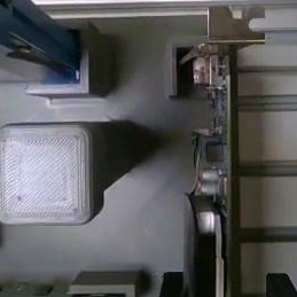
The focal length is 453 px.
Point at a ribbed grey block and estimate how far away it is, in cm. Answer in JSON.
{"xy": [41, 172], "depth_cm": 12.6}
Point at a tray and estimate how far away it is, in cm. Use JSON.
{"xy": [133, 211], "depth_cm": 26.5}
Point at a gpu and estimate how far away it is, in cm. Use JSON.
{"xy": [214, 165], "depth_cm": 19.4}
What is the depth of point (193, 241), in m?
0.192
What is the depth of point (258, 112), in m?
0.272
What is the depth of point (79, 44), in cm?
22.9
